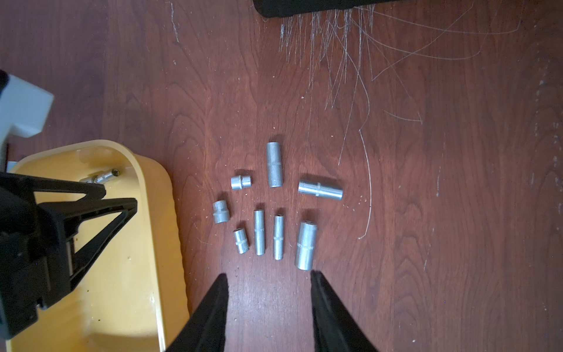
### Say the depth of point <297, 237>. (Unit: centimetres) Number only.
22.7

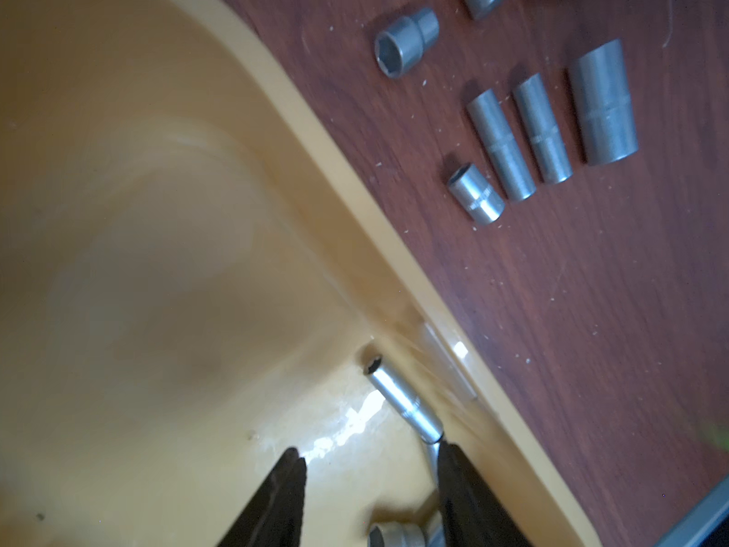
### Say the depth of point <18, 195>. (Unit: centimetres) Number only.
10.8

